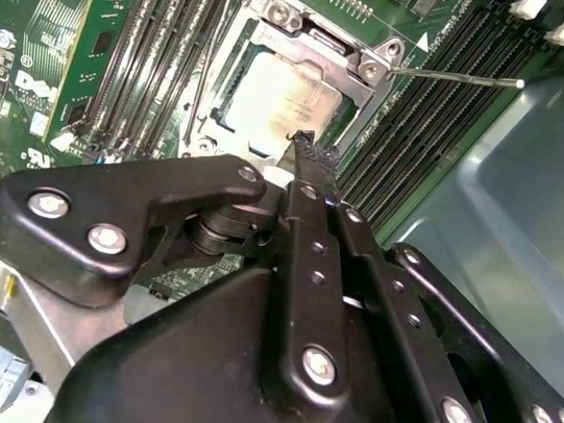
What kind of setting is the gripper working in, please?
Over a computer's circuit board

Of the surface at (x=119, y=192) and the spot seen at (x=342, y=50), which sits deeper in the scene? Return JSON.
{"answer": "spot seen at (x=342, y=50)"}

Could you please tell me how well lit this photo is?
It is brightly lit, with shiny highlights on the metal and black parts.

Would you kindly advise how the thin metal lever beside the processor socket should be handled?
Move it gently, without bending it

